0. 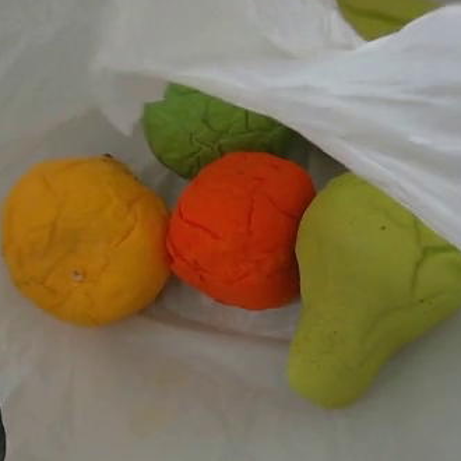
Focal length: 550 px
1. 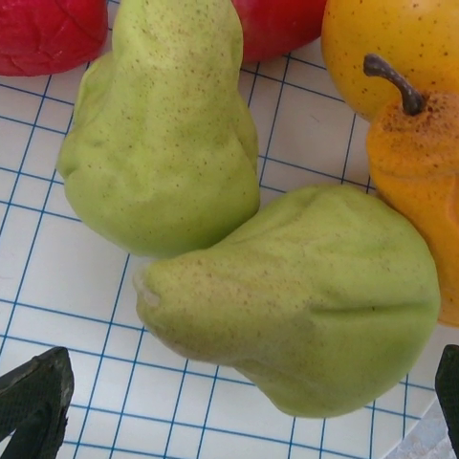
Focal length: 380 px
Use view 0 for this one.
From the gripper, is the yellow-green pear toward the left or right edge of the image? right
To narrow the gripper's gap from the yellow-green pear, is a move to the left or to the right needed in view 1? right
